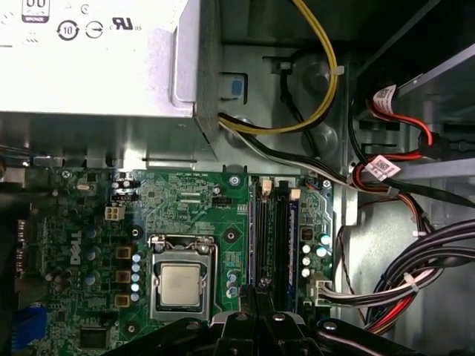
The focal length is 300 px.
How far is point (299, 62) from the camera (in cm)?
24.6
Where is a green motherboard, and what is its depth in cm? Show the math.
Position in the image: (136, 251)
Edges: (28, 262), (331, 262)
Size in pixels = 331 - 28 = 303 px
True size: about 23.6 cm
Distance = focal length * true size / size in pixels = 300 * 23.6 / 303 = 23.4 cm
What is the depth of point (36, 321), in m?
0.218
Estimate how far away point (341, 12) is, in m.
0.190
